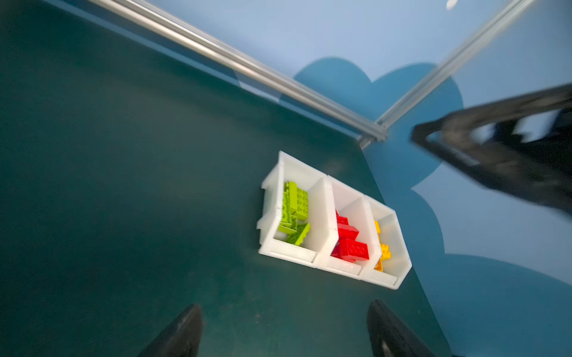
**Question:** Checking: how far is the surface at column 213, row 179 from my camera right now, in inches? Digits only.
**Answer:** 14.4

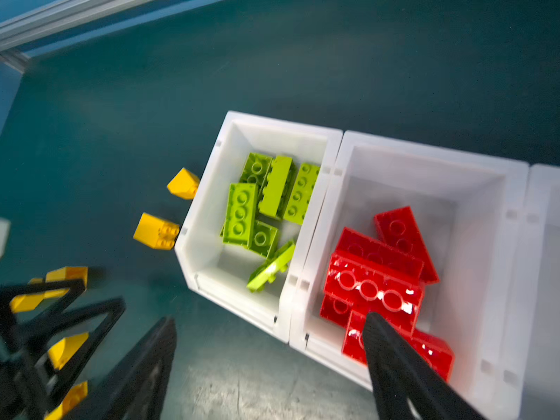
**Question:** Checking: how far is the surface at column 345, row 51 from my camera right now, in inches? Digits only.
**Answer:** 12.1

